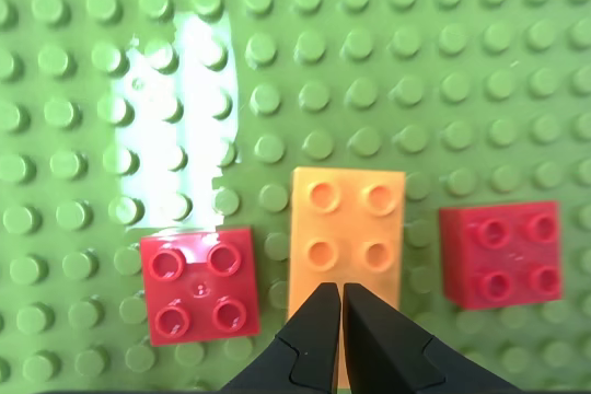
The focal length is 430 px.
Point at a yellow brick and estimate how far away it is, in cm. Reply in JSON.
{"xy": [348, 244], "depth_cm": 12.7}
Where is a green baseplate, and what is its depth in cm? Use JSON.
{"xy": [561, 93], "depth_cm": 15.5}
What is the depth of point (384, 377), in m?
0.070
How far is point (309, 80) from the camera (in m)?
0.149
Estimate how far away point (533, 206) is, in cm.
14.0
